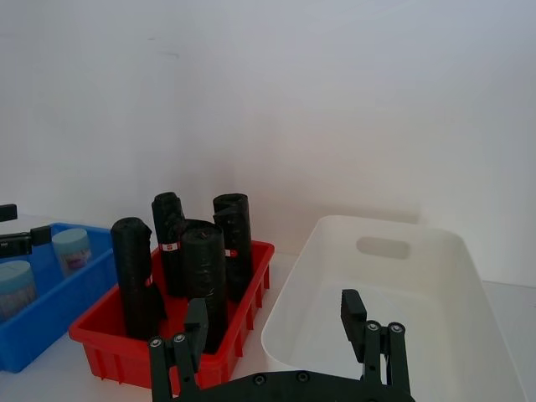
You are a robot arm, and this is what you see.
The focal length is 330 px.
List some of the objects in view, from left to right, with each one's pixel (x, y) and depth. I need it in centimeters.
1. blue plastic basket: [60, 301]; 42.1 cm
2. clear plastic jar: [71, 246]; 50.5 cm
3. red plastic basket: [110, 354]; 34.7 cm
4. black garbage bag roll: [142, 302]; 39.3 cm
5. black garbage bag roll: [169, 219]; 45.2 cm
6. black garbage bag roll: [202, 242]; 33.8 cm
7. black garbage bag roll: [231, 214]; 42.9 cm
8. white plastic bin: [425, 280]; 48.2 cm

